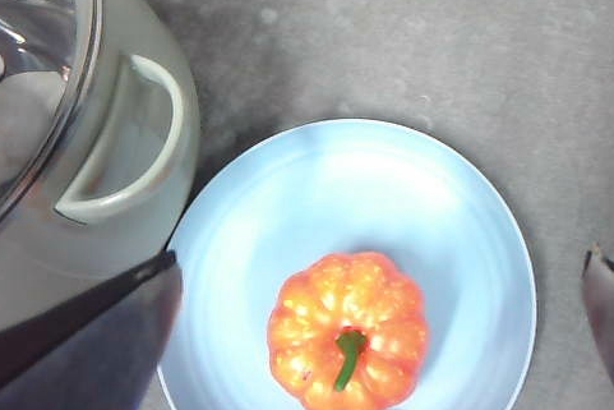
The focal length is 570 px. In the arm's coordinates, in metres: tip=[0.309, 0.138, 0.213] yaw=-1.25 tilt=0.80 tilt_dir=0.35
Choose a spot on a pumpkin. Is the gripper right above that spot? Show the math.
Pumpkin: pixel (349, 332)
Spot straight below the gripper: (389, 343)
Offset right in the image ≈ -0.018 m
Offset up in the image ≈ 0.004 m
Image right, in the arm's axes = (cos(yaw), sin(yaw)) = (cos(-1.25), sin(-1.25)) = (0.315, -0.949)
Image up, in the arm's axes = (-sin(yaw), cos(yaw)) = (0.949, 0.315)
Move = offset right × image right + offset up × image up = -0.018 × (0.315, -0.949) + 0.004 × (0.949, 0.315) = (-0.002, 0.018) m
Target = tip + move = (0.309, 0.138) + (-0.002, 0.018) = (0.307, 0.156) m
Length of the move = √((-0.002)² + 0.018²) = 0.018 m
Lined up (within 0.02 m)? 0.018 < 0.02, so yes
